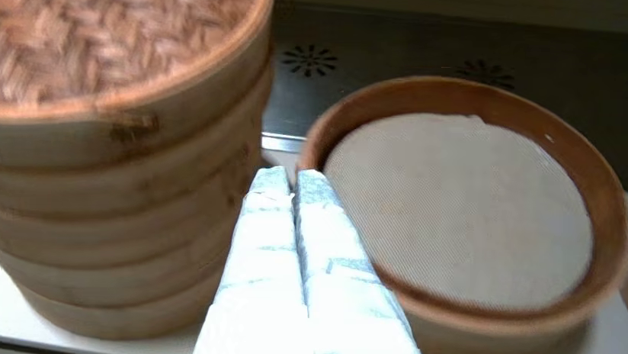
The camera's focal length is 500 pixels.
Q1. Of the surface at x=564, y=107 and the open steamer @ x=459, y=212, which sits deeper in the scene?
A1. the surface at x=564, y=107

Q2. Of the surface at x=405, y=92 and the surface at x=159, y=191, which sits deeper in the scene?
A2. the surface at x=405, y=92

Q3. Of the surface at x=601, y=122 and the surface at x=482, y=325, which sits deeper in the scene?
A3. the surface at x=601, y=122

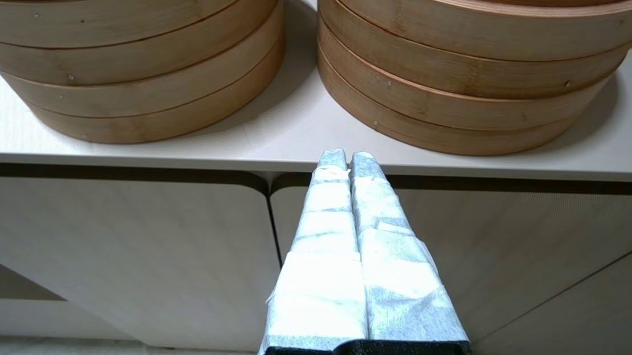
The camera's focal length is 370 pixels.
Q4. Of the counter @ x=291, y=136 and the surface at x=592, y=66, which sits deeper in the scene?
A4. the counter @ x=291, y=136

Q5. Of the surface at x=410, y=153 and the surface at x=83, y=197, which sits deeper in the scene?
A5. the surface at x=83, y=197

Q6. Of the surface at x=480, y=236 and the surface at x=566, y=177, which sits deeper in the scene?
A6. the surface at x=480, y=236

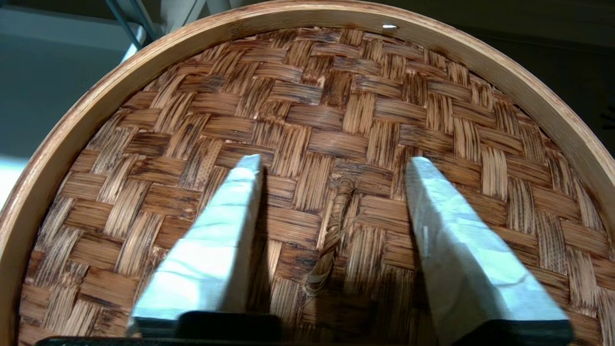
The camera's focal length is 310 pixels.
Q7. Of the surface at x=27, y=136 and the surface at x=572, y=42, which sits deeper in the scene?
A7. the surface at x=572, y=42

